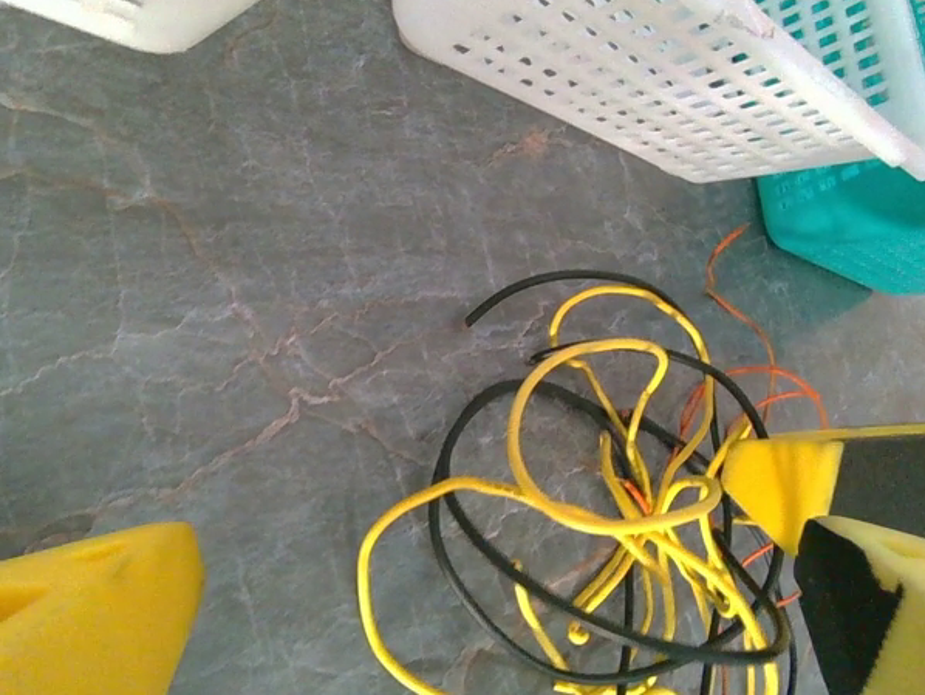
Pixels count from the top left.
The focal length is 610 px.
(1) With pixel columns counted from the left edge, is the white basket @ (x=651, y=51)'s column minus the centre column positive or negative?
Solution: positive
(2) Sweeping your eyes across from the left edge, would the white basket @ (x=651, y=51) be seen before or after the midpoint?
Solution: after
